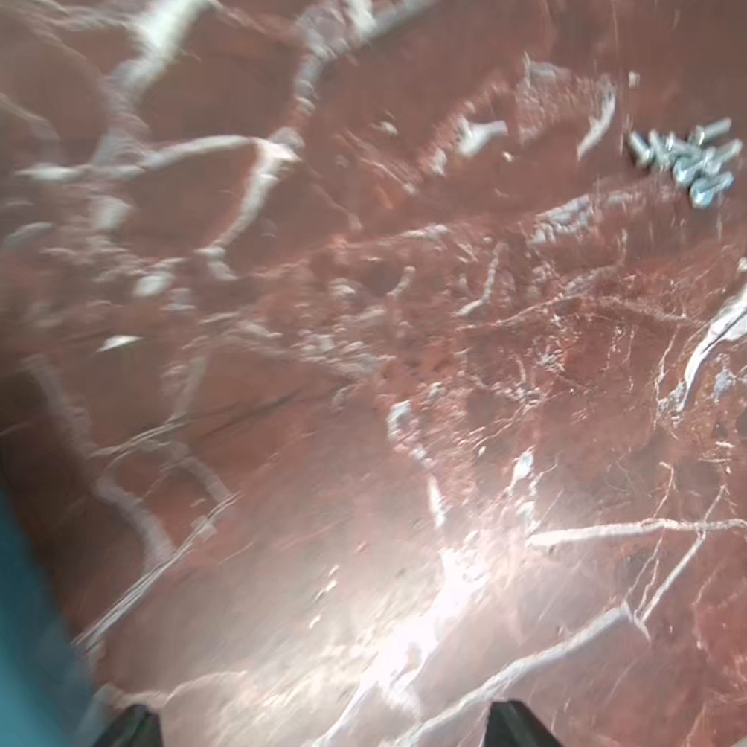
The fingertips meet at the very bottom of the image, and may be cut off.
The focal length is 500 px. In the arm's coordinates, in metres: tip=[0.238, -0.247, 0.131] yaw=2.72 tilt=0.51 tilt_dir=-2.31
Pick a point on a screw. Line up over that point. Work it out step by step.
Screw: pixel (704, 132)
Spot straight below the gripper: (274, 570)
Gap right in the image ≈ 0.208 m
Gap up in the image ≈ 0.192 m
Image right, in the arm's axes = (cos(yaw), sin(yaw)) = (cos(2.72), sin(2.72)) = (-0.912, 0.409)
Image up, in the arm's axes = (-sin(yaw), cos(yaw)) = (-0.409, -0.912)
Move = gap right × image right + gap up × image up = 0.208 × (-0.912, 0.409) + 0.192 × (-0.409, -0.912) = (-0.268, -0.090) m
Target = tip + move = (0.238, -0.247) + (-0.268, -0.090) = (-0.030, -0.337) m
Distance to move = √((-0.268)² + (-0.090)²) = 0.283 m
Already lined up (within 0.02 m)? 0.283 ≥ 0.02, so no
